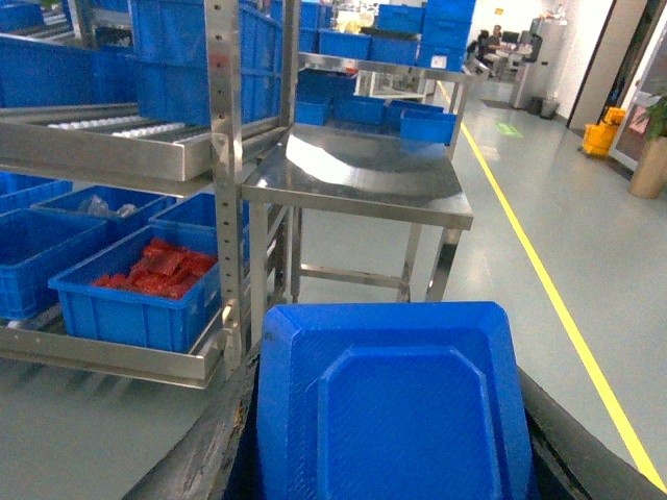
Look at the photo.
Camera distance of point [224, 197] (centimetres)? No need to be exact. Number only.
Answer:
95
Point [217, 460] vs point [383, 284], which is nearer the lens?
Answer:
point [217, 460]
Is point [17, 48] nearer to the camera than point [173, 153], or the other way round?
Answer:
point [173, 153]
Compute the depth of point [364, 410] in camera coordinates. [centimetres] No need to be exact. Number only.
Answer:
7
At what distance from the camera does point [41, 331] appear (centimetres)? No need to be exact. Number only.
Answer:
109
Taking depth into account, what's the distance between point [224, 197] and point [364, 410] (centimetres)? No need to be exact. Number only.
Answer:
94
